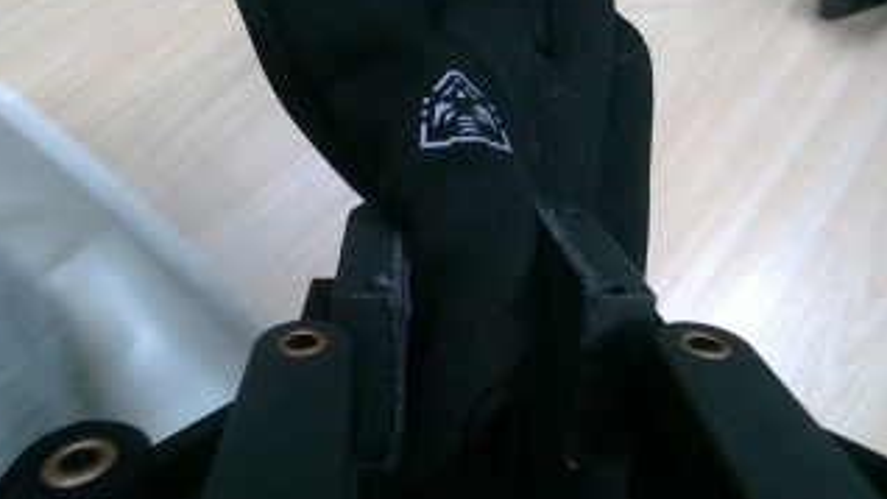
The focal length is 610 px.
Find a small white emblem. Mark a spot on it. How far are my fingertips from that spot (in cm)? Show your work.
Where the fingertips would meet: pixel (464, 249), depth ≈ 11.4 cm
Small white emblem: pixel (464, 115), depth ≈ 9.7 cm
Forward = object depth - fingertip depth = 9.7 - 11.4 = -1.7 cm
Right of the fingertips ≈ -0.1 cm
Down from the fingertips ≈ -2.2 cm
Distance = √(forward² + right² + down²) = √((-1.7)² + (-0.1)² + (-2.2)²) = 2.8 cm
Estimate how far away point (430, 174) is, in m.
0.09
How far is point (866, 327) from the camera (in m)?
0.29
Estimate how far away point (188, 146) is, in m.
0.28
